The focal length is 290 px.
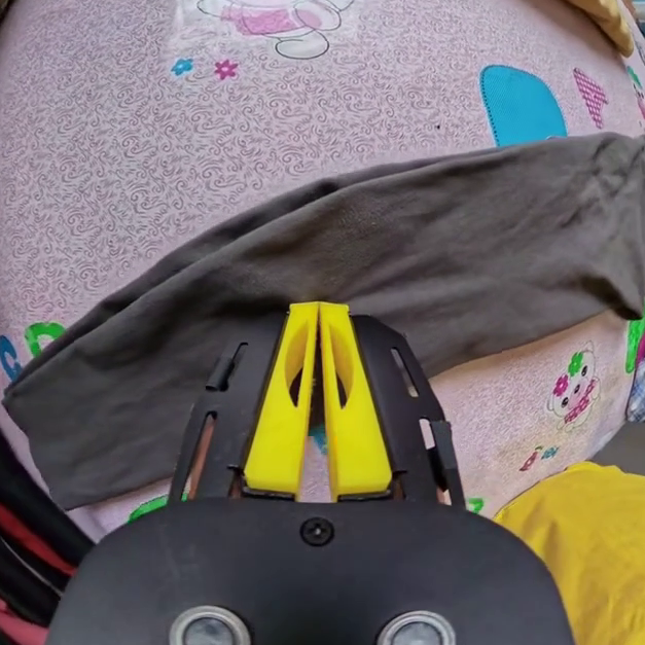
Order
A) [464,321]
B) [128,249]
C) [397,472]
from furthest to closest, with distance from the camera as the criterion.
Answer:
1. [464,321]
2. [128,249]
3. [397,472]

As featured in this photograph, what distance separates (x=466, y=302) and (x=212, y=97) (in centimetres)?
24.1

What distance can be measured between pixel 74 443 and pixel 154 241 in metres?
0.19

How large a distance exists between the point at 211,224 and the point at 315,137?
9.1cm

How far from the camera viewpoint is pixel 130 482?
202mm

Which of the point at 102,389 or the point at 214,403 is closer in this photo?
the point at 214,403

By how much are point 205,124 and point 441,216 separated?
7.02 inches

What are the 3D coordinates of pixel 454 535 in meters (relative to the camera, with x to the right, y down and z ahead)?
(0.027, 0.044, 0.047)

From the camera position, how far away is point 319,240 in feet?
0.59

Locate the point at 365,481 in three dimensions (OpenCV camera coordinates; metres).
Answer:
(0.011, 0.038, 0.064)

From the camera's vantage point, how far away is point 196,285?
16.8 centimetres

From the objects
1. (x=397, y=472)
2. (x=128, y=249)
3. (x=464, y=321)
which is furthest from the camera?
(x=464, y=321)

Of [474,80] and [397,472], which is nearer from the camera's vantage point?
[397,472]

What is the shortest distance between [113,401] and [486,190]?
340 mm

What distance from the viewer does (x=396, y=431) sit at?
2.92 inches

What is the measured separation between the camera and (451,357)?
0.753 ft

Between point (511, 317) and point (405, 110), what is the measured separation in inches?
7.61

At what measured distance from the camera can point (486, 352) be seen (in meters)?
0.24

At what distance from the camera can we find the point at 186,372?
0.629 ft

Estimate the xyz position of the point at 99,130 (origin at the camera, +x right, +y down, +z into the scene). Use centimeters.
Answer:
(-15.3, -13.2, 13.5)

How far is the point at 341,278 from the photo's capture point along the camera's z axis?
0.633 ft

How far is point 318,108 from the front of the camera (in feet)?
0.54
